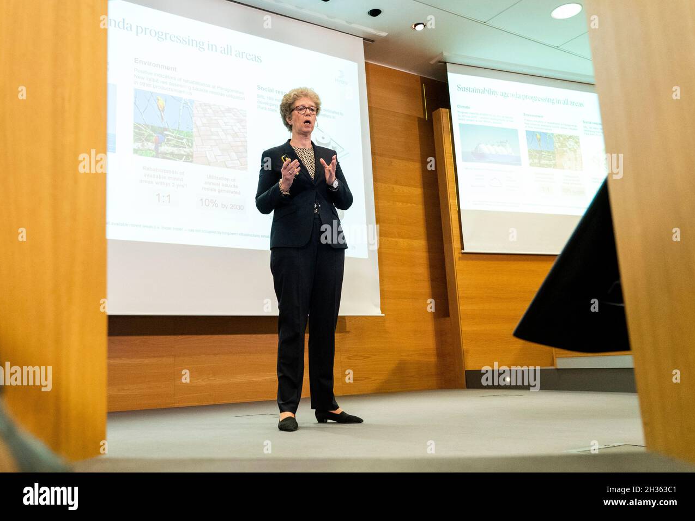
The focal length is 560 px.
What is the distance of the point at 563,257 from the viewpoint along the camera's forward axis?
1.08 m

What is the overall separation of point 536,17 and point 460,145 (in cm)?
114

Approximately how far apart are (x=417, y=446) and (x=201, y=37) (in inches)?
128

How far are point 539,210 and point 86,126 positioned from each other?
4.24 m

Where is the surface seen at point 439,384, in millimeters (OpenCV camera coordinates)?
(776, 1051, 4774)

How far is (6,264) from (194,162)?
8.19ft

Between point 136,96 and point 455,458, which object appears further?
point 136,96

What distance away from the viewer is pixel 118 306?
3289 millimetres

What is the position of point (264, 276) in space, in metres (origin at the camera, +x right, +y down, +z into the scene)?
(-0.56, 0.11, 3.83)

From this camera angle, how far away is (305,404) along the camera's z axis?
3464 millimetres

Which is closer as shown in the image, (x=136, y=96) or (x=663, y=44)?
(x=663, y=44)

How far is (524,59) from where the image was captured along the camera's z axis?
5.09 m

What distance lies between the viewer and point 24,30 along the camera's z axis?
1389 millimetres

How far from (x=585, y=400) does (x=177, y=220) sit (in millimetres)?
2608

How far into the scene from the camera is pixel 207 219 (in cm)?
366

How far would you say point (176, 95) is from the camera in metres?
3.67

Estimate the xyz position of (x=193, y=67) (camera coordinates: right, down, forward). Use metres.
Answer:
(-1.03, -1.28, 3.75)

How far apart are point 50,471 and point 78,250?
0.52m

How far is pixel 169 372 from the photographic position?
3622 mm

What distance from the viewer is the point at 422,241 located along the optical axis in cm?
490
